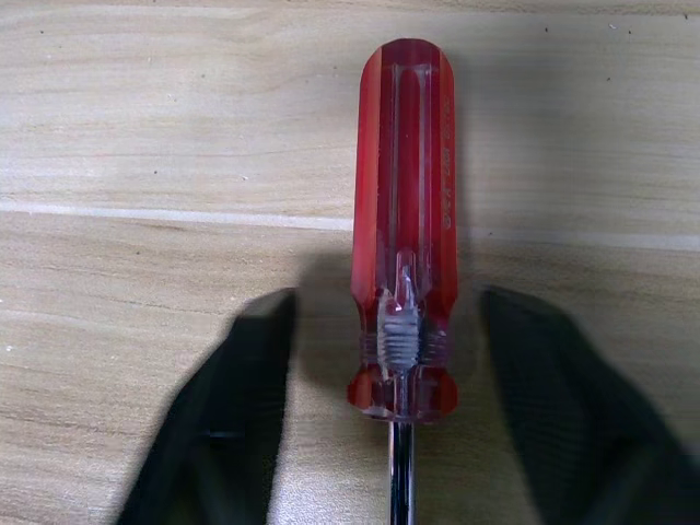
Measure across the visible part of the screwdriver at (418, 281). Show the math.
Real size ~ 2.3 cm
Edges: (351, 281), (456, 281)
Apparent size = 456 - 351 = 105 px
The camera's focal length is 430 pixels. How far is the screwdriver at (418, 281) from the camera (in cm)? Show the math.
Depth = focal length * real size / apparent size = 430 * 2.3 / 105 = 9.4 cm
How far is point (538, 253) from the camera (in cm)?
11.0
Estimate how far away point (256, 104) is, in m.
0.13
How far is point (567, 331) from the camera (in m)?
0.08
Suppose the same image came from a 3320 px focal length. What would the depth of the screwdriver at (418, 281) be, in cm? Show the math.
Depth = focal length * real size / apparent size = 3320 * 2.3 / 105 = 72.7 cm
